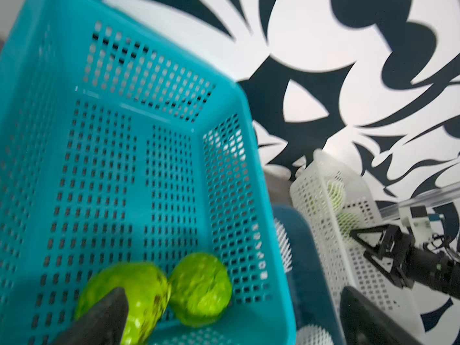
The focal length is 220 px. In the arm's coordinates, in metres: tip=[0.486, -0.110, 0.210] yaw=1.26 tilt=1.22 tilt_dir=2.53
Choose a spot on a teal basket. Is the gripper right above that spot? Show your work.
Teal basket: at (105, 168)
Going straight down, the gripper lands at: (136, 321)
Gap right in the image: about -0.055 m
Gap up in the image: about 0.151 m
Image right, in the arm's axes = (cos(yaw), sin(yaw)) = (cos(1.26), sin(1.26)) = (0.306, 0.952)
Image up, in the arm's axes = (-sin(yaw), cos(yaw)) = (-0.952, 0.306)
Move = gap right * image right + gap up * image up = -0.055 * (0.306, 0.952) + 0.151 * (-0.952, 0.306) = (-0.161, -0.006) m
Target = tip + move = (0.486, -0.110) + (-0.161, -0.006) = (0.325, -0.116) m
Length of the move = sqrt((-0.161)^2 + (-0.006)^2) = 0.161 m
Lined up (within 0.02 m)? 0.161 >= 0.02, so no
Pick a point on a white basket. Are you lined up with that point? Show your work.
White basket: at (348, 270)
Going straight down, the gripper lands at: (136, 321)
Gap right in the image: about 0.300 m
Gap up in the image: about 0.076 m
Image right, in the arm's axes = (cos(yaw), sin(yaw)) = (cos(1.26), sin(1.26)) = (0.306, 0.952)
Image up, in the arm's axes = (-sin(yaw), cos(yaw)) = (-0.952, 0.306)
Move = gap right * image right + gap up * image up = 0.300 * (0.306, 0.952) + 0.076 * (-0.952, 0.306) = (0.019, 0.309) m
Target = tip + move = (0.486, -0.110) + (0.019, 0.309) = (0.505, 0.199) m
Length of the move = sqrt(0.019^2 + 0.309^2) = 0.310 m
Lined up (within 0.02 m)? 0.310 >= 0.02, so no
